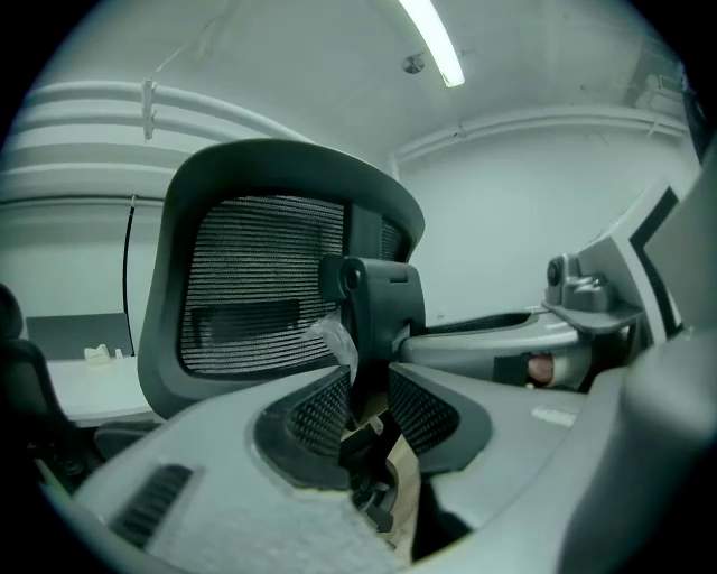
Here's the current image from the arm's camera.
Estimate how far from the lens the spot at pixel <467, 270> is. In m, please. About 1.739 m.
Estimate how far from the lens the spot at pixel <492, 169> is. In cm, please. About 144.2 cm.
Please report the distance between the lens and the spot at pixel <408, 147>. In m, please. About 1.756 m.
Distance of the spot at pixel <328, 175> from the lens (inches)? About 4.3 in.
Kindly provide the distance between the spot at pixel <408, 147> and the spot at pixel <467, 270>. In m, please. About 1.707 m.
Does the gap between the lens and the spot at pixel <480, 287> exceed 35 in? Yes.
